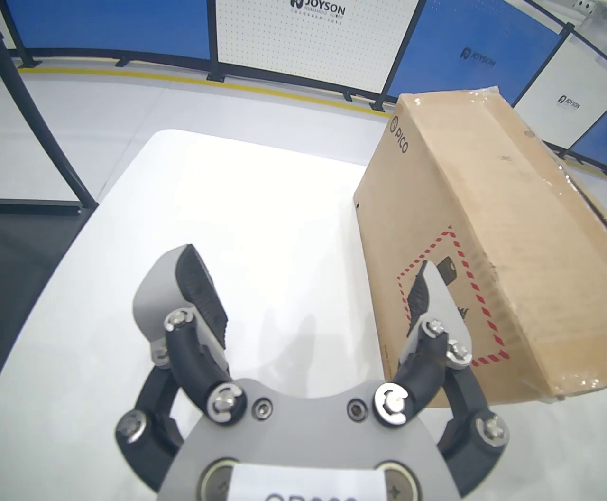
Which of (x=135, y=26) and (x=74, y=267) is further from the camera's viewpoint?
(x=135, y=26)

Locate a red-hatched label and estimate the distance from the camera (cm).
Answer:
(474,285), 14.2 cm

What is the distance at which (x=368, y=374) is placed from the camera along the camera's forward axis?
0.781 ft

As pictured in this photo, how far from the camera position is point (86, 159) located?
1.026 m

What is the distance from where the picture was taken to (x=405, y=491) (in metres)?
0.047

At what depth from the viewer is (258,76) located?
1856 millimetres

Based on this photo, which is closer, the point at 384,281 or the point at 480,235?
the point at 480,235

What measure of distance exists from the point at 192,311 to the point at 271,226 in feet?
0.803

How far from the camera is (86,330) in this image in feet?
0.663

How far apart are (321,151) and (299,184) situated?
1.273m

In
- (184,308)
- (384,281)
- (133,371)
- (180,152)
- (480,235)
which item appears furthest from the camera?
(180,152)

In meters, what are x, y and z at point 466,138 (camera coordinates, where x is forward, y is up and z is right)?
(0.204, 0.105, 0.147)

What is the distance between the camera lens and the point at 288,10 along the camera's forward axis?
4.999ft

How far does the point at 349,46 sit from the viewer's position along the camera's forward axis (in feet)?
5.730

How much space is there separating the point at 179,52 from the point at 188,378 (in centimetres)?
236.9

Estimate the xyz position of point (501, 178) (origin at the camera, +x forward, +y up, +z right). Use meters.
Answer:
(0.176, 0.058, 0.156)

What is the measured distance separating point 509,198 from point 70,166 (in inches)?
26.46

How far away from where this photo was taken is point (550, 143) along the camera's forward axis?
2.595 metres
